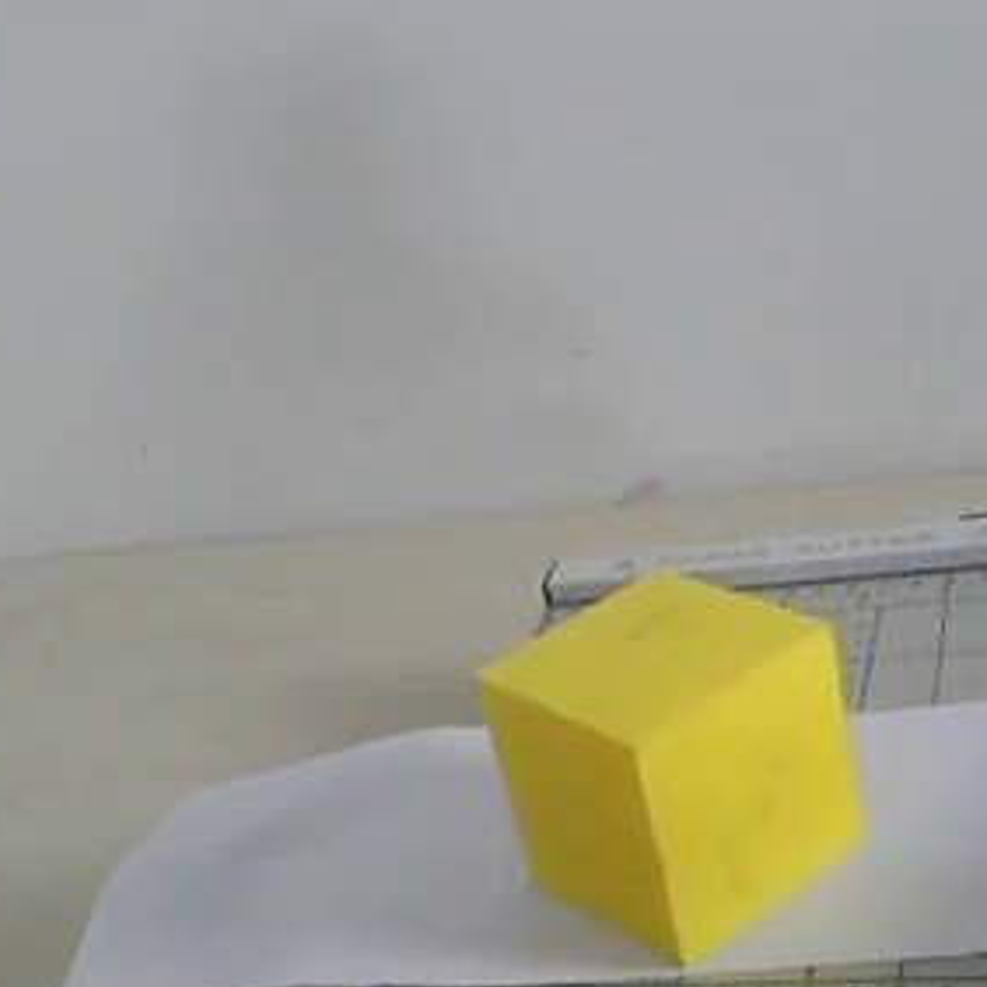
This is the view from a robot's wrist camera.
Operator: If one arm comes in from the left edge of the photo and another from the right, which arm is nearer to the yellow cube at (673, 722), right or left?
Robot: Right
Operator: For the longest reach from an image edge to the yellow cube at (673, 722), should the arm enter from the left or right edge?
Robot: Left
